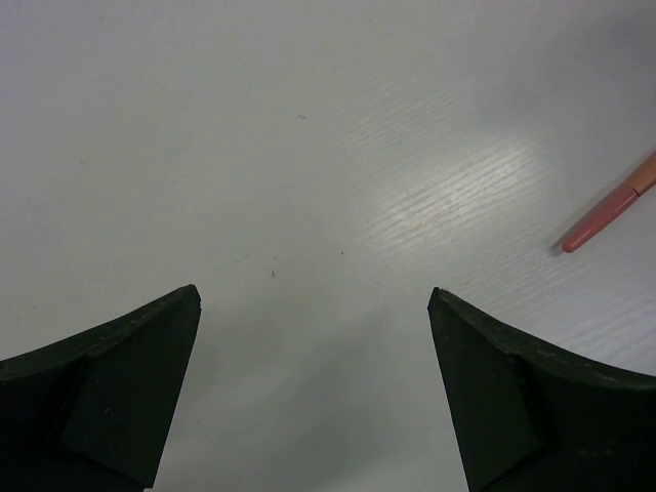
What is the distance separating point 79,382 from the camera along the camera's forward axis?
7.9 centimetres

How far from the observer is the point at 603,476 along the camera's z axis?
6.1 cm

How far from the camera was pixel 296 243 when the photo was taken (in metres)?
0.231

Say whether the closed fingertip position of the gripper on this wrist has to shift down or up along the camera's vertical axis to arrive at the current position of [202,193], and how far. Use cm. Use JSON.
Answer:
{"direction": "up", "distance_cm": 5.0}

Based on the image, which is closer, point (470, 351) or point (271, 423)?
point (470, 351)

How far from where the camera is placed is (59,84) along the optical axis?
242mm

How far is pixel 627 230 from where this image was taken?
22.5 centimetres

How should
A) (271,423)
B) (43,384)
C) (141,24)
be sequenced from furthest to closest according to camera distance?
(141,24) → (271,423) → (43,384)

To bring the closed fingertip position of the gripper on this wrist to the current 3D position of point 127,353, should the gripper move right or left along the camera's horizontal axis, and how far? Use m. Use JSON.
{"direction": "left", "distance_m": 0.043}

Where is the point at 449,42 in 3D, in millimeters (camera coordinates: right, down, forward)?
(70, -121, 237)

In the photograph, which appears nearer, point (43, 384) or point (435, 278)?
point (43, 384)

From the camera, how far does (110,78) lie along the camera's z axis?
24.2cm

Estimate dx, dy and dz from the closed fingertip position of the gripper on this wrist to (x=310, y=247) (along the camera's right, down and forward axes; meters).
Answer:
(-0.006, -0.018, 0.081)

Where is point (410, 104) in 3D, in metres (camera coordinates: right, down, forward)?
(0.046, -0.083, 0.235)

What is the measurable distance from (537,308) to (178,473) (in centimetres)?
22.1

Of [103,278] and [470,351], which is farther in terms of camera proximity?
[103,278]

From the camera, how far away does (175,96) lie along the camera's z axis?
0.240 meters

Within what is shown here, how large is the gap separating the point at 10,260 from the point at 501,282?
28.6 cm

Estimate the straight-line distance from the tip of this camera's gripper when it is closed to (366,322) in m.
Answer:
0.085

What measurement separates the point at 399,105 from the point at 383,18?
5.4 centimetres

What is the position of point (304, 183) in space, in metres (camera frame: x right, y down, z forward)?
(-0.016, -0.036, 0.233)

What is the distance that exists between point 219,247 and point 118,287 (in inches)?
2.51

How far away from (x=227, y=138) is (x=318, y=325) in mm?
121

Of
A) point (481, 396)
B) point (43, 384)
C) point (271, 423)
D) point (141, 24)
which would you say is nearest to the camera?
point (43, 384)

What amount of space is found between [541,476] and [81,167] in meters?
0.266

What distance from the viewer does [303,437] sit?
22.3 cm

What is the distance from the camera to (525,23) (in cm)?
23.6
